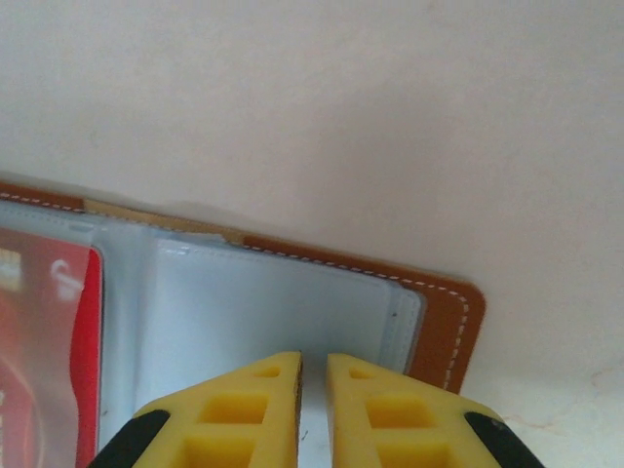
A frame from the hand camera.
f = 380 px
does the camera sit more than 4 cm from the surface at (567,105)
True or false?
true
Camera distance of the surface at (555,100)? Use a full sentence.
From the lens, the surface at (555,100) is about 7.8 cm away.
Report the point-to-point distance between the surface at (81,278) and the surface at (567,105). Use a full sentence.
The surface at (81,278) and the surface at (567,105) are 12.0 cm apart.
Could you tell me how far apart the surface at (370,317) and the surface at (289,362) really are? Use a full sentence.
The vector from the surface at (370,317) to the surface at (289,362) has a length of 2.2 cm.
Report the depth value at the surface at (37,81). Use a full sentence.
The range from the camera to the surface at (37,81) is 9.4 cm.
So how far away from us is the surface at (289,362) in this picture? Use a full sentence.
From where the picture was taken, the surface at (289,362) is about 8.3 cm away.
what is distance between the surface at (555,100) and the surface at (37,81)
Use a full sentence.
A straight line from the surface at (555,100) to the surface at (37,81) would be 12.0 cm long.
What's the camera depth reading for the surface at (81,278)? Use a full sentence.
From where the picture was taken, the surface at (81,278) is about 9.9 cm away.
